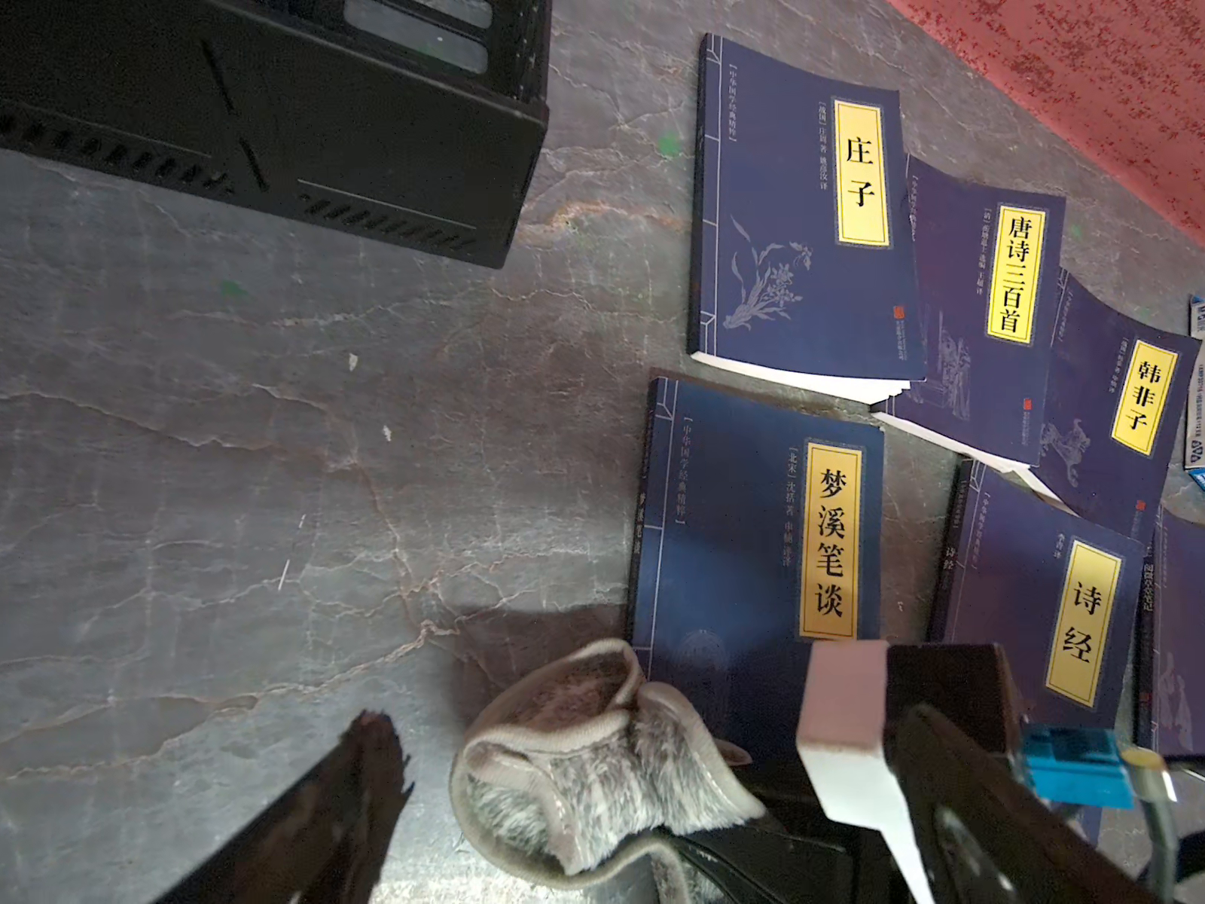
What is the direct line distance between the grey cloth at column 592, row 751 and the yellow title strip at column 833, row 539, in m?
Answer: 0.163
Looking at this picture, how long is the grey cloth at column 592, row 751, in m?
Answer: 0.089
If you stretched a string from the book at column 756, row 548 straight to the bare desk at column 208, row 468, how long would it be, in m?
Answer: 0.224
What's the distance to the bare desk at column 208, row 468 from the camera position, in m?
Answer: 0.174
